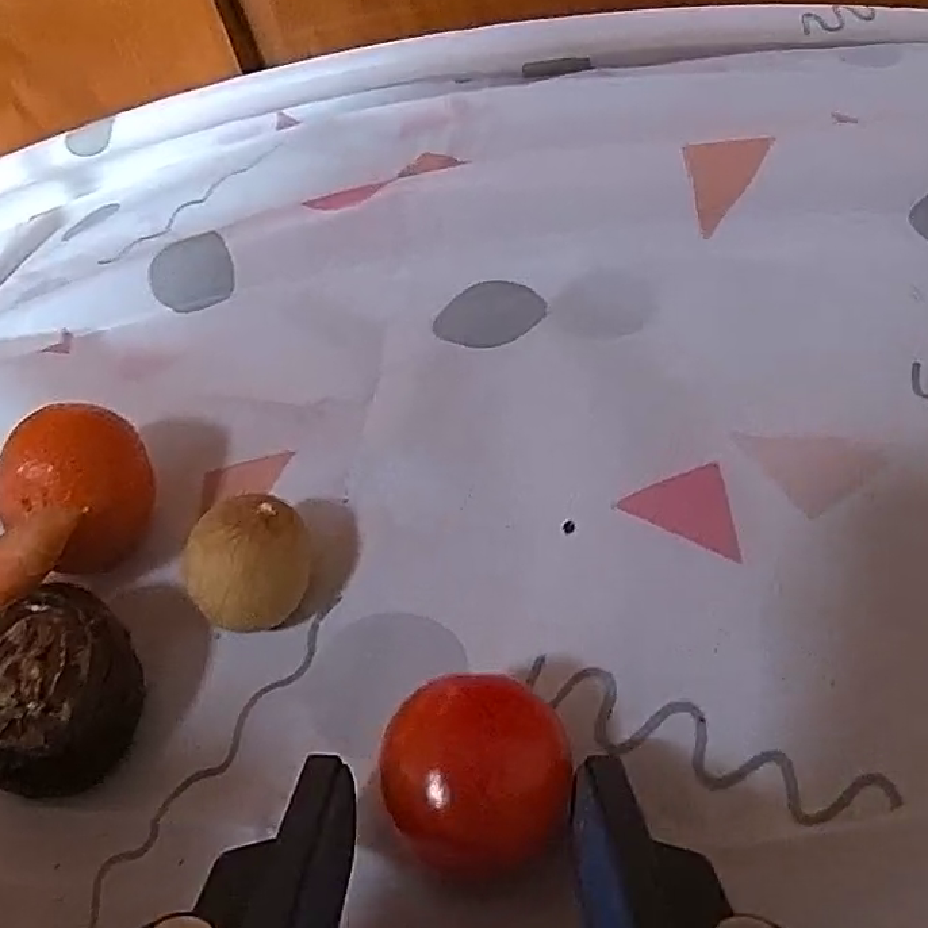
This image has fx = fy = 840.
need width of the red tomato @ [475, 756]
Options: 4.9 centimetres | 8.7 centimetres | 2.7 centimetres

2.7 centimetres

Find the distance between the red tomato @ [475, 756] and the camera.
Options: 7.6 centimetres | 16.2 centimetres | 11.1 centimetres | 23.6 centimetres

11.1 centimetres

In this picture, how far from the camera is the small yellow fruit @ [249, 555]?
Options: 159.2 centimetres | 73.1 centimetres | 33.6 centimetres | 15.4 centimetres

15.4 centimetres

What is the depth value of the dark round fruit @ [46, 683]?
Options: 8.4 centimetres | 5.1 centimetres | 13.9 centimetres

13.9 centimetres

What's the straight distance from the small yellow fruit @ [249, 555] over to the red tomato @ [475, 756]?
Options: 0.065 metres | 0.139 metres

0.065 metres

